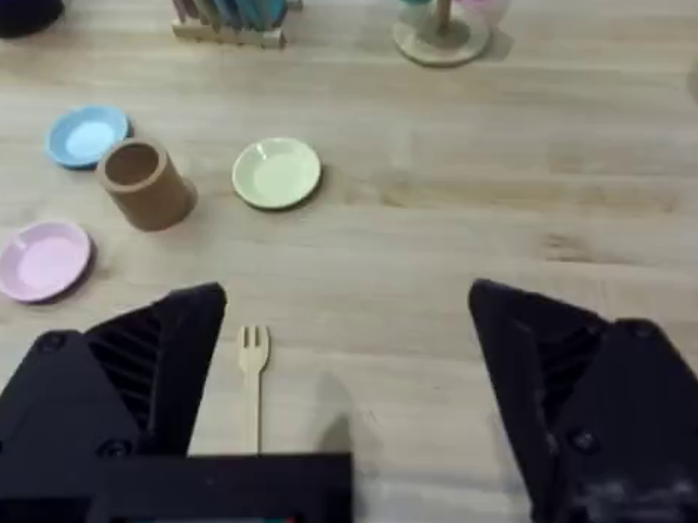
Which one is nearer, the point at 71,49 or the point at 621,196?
the point at 621,196

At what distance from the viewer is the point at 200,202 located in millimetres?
486

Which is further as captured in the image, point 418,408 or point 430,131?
point 430,131

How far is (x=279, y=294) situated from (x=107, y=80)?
0.327m

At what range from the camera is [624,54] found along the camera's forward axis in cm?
55.7

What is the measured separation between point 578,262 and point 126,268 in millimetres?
372

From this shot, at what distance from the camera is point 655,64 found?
547mm

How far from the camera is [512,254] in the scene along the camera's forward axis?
0.445 meters

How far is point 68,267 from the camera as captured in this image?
17.86 inches

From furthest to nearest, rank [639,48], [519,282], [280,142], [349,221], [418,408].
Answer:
[639,48]
[280,142]
[349,221]
[519,282]
[418,408]

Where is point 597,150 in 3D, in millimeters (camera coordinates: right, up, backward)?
(226, 101, -494)

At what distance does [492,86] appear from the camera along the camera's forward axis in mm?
540

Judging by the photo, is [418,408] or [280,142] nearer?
[418,408]

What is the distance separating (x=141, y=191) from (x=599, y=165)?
394 millimetres

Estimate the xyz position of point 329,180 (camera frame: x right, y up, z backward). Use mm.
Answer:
(-18, 74, -491)

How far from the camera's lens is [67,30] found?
619 mm

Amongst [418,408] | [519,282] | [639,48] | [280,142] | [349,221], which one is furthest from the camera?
[639,48]

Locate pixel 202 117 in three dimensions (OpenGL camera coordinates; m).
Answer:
(-0.146, 0.144, -0.537)

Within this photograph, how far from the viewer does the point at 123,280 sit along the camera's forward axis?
0.449 m

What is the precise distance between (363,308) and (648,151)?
300 mm

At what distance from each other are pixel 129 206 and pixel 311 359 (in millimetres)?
196

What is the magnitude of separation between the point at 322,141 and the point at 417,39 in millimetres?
164

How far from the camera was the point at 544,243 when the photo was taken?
0.448 meters
